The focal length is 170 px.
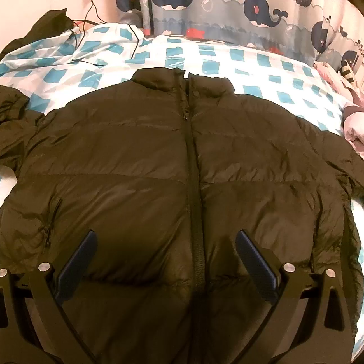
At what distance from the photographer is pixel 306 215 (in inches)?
6.11

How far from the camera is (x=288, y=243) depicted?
0.135 m

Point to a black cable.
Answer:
(83, 29)

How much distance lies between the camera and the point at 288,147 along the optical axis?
25.4 cm

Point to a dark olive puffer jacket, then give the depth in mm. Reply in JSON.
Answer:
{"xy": [138, 156], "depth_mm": 203}

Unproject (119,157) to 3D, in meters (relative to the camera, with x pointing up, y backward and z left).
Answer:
(0.029, -0.195, 0.075)

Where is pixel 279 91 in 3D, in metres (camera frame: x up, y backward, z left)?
(0.288, -0.437, -0.321)

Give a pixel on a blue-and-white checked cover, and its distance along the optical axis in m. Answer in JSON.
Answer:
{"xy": [264, 70], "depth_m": 0.479}

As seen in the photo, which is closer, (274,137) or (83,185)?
(83,185)

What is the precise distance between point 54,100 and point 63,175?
0.958ft

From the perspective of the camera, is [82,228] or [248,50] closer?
[82,228]

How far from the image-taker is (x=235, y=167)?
217 mm

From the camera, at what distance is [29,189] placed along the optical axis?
14.4 cm

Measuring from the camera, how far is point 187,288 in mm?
115

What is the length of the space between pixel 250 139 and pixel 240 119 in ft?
0.207

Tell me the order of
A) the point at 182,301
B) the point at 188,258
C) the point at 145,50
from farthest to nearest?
1. the point at 145,50
2. the point at 188,258
3. the point at 182,301

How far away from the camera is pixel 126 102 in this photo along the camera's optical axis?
11.24 inches

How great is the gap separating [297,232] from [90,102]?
1.256ft

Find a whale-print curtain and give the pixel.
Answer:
(250, 16)

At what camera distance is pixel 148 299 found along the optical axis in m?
0.106

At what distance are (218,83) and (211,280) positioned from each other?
391mm
